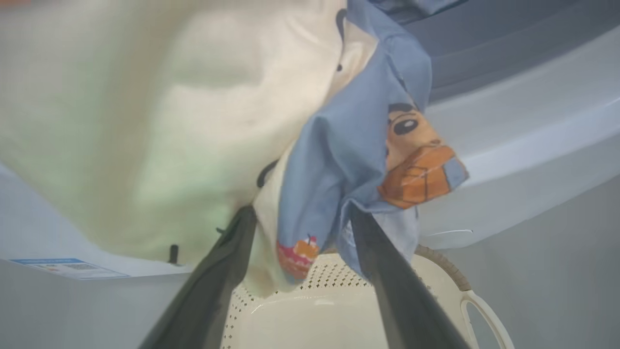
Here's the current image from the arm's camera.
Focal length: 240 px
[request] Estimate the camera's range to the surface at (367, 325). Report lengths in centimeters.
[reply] About 32.3 cm
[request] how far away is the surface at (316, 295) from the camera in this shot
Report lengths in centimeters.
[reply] About 32.7 cm
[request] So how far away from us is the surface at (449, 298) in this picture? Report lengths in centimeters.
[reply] About 24.7 cm
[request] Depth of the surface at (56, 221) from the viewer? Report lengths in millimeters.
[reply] About 162 mm
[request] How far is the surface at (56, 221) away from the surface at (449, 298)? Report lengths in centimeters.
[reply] About 35.8 cm
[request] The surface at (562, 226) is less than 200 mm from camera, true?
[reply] No
